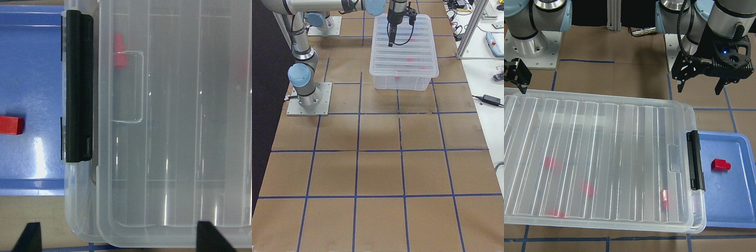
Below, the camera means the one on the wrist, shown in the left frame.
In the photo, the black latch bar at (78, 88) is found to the left of the gripper.
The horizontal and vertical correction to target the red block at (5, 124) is 18.2 centimetres to the left and 4.2 centimetres up.
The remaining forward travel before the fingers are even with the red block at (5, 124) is 29.7 centimetres.
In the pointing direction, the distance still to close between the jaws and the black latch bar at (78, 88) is 15.5 centimetres.
